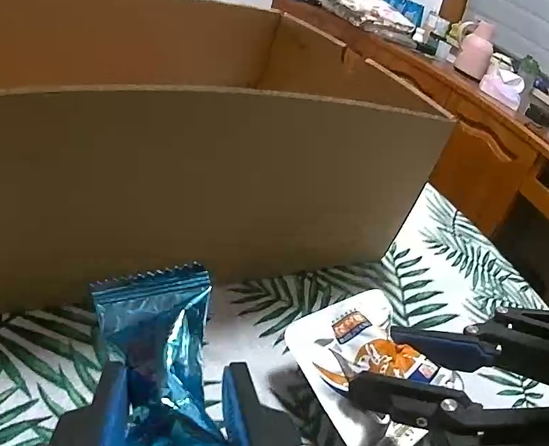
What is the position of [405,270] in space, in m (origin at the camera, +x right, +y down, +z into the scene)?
(0.104, 0.035, 0.326)

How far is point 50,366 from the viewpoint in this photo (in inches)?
6.80

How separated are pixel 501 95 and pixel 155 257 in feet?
5.089

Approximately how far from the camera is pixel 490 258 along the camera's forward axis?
15.51 inches

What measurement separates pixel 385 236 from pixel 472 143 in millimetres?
1265

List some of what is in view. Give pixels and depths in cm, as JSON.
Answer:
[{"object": "cluttered wooden desk", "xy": [483, 129], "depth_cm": 132.0}, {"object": "open cardboard box", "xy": [156, 191], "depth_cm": 18.2}, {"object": "blue foil snack packet", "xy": [166, 359], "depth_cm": 10.9}]

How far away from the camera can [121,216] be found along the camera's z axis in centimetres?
18.1

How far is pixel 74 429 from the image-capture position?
0.256 ft

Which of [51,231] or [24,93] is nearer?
[24,93]

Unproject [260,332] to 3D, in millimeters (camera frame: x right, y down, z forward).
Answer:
(-7, 60, 234)

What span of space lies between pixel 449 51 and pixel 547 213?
860 millimetres

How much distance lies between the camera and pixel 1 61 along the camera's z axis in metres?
0.292

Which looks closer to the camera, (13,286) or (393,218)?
(13,286)

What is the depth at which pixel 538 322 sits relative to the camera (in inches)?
7.58

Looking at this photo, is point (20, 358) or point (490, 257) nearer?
point (20, 358)

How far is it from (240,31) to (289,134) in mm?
248

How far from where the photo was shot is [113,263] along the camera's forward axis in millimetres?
199

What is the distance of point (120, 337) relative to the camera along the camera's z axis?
117 millimetres
